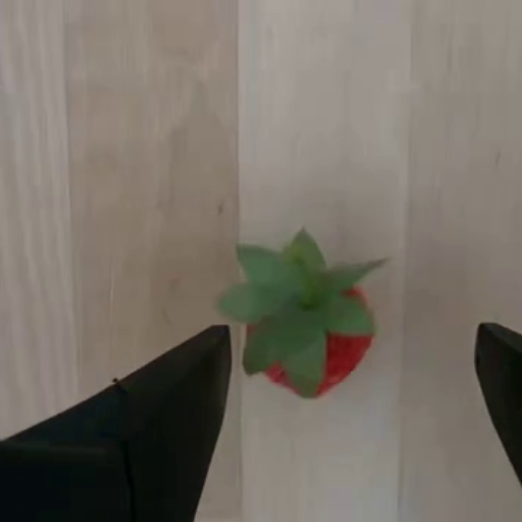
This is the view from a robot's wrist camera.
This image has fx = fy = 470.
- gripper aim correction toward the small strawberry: 1 centimeter left, then 0 centimeters up
